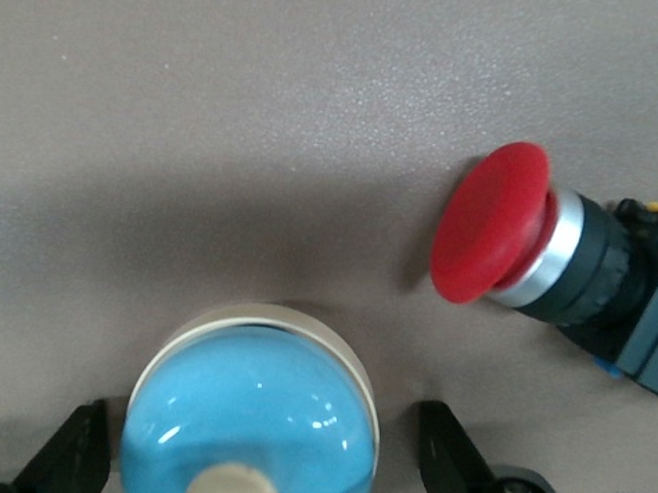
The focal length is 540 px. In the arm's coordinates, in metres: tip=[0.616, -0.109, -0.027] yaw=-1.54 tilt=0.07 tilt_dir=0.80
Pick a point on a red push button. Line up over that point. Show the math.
Red push button: at (574, 273)
Spot straight below the gripper: (264, 413)
Offset right in the picture: about 0.068 m
Offset up in the picture: about 0.052 m
Picture right, in the arm's axes = (cos(yaw), sin(yaw)) = (cos(-1.54), sin(-1.54)) = (0.031, -1.000)
Picture up, in the arm's axes = (-sin(yaw), cos(yaw)) = (1.000, 0.031)
Move = offset right * picture right + offset up * picture up = 0.068 * (0.031, -1.000) + 0.052 * (1.000, 0.031) = (0.054, -0.066) m
Goal = tip + move = (0.616, -0.109) + (0.054, -0.066) = (0.670, -0.175) m
Length of the move = sqrt(0.054^2 + (-0.066)^2) = 0.085 m
Lined up before the move (within 0.02 m)? 0.085 >= 0.02, so no
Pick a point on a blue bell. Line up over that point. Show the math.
Blue bell: at (252, 431)
Spot straight below the gripper: (264, 413)
Offset right in the picture: about 0.004 m
Offset up in the picture: about 0.021 m (measured in the arm's xy plane; from this camera angle, the point appears below the landing spot)
Picture right, in the arm's axes = (cos(yaw), sin(yaw)) = (cos(-1.54), sin(-1.54)) = (0.031, -1.000)
Picture up, in the arm's axes = (-sin(yaw), cos(yaw)) = (1.000, 0.031)
Move = offset right * picture right + offset up * picture up = 0.004 * (0.031, -1.000) + 0.021 * (1.000, 0.031) = (0.021, -0.003) m
Goal = tip + move = (0.616, -0.109) + (0.021, -0.003) = (0.637, -0.112) m
Length of the move = sqrt(0.021^2 + (-0.003)^2) = 0.021 m
Lined up before the move (within 0.02 m)? 0.021 >= 0.02, so no
